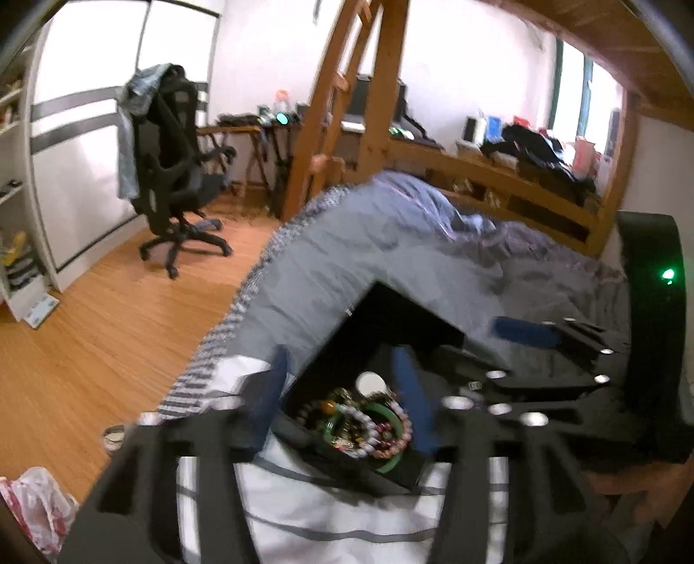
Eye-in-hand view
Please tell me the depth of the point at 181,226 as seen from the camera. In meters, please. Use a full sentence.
From where the picture was taken, the point at 181,226 is about 1.321 meters away.
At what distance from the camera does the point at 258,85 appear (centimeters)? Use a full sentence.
The z-distance from the camera to the point at 258,85 is 174.0 centimeters.
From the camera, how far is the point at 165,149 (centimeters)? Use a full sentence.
The depth of the point at 165,149 is 95.3 centimeters.
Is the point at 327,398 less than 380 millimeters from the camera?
Yes
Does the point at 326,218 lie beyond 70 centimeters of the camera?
No
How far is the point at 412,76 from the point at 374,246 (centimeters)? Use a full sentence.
Between the point at 412,76 and the point at 374,246, the distance is 199.6 centimeters.
